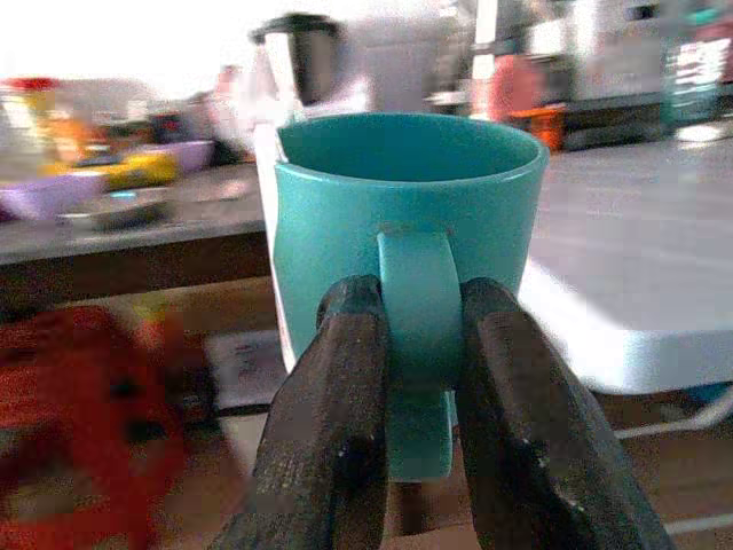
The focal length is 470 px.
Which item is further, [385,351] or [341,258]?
[341,258]

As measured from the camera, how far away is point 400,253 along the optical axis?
0.292ft

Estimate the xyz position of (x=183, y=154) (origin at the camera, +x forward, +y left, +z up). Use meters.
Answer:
(1.008, 0.394, 0.251)

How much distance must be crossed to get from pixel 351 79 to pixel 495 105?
316 millimetres

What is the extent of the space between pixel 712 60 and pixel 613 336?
909 mm

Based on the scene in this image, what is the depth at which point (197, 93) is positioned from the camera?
3.678 feet

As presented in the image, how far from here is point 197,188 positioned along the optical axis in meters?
0.85

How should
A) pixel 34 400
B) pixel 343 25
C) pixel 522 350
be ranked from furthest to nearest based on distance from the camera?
pixel 343 25 → pixel 34 400 → pixel 522 350

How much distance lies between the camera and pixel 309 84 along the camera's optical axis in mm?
946

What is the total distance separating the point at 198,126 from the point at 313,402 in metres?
1.20

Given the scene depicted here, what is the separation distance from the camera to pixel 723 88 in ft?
3.05

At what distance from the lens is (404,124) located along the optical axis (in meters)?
0.16

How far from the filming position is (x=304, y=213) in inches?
4.07

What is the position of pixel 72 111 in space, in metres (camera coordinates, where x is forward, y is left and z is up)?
(1.124, 0.712, 0.384)

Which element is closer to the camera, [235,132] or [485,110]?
[485,110]

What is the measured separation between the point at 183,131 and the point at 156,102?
9.5 cm

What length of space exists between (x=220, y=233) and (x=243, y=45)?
2.110 ft

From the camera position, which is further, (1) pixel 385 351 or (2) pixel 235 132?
(2) pixel 235 132

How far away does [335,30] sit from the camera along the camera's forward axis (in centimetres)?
97.6

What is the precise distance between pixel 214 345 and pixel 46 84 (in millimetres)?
710

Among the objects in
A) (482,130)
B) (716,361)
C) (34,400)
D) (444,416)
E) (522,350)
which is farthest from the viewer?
(34,400)

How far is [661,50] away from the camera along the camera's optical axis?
2.920ft

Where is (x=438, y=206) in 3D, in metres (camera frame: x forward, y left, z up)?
(0.093, -0.015, 0.012)
